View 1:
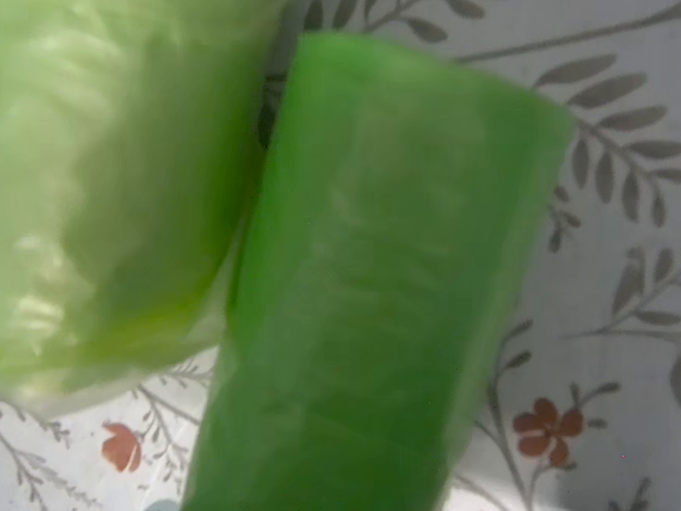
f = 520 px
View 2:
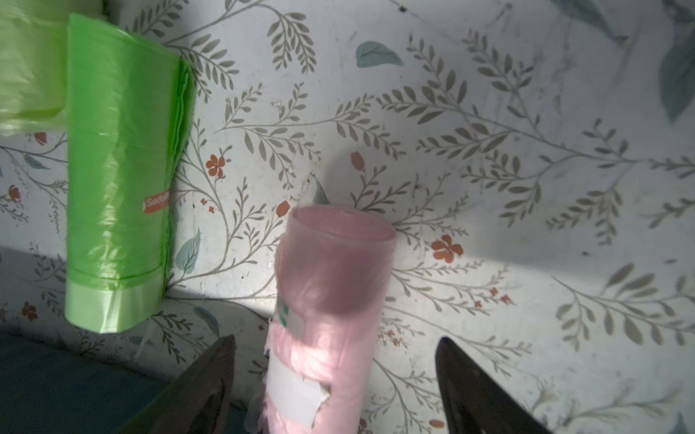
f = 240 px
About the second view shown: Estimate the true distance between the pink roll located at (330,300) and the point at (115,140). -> 120 millimeters
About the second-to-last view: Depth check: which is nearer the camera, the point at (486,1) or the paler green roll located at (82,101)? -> the paler green roll located at (82,101)
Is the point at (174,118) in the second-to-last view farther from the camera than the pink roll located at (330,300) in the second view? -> no
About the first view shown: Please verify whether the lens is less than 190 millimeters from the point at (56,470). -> yes
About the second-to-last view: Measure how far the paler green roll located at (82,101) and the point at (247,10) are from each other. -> 24 millimeters
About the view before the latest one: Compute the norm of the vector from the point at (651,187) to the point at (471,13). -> 43 millimeters
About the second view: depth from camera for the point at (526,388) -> 132 millimeters
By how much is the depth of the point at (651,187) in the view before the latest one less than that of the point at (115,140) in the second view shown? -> 24 millimeters
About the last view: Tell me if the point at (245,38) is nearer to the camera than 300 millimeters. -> yes
